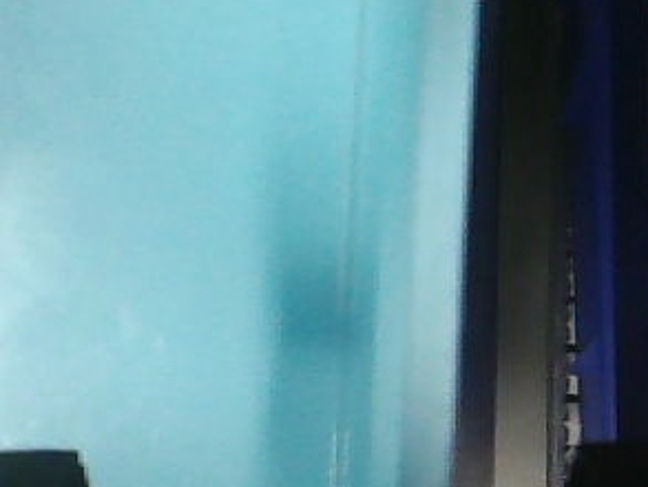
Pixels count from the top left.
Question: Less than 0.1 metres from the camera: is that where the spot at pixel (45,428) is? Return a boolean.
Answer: False

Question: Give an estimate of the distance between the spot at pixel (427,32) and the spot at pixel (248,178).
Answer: In the real scene, the spot at pixel (427,32) and the spot at pixel (248,178) are separated by 60 millimetres, point to point.

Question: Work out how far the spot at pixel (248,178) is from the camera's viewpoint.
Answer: The range from the camera to the spot at pixel (248,178) is 211 millimetres.

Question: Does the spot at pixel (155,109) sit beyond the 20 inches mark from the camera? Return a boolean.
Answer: False

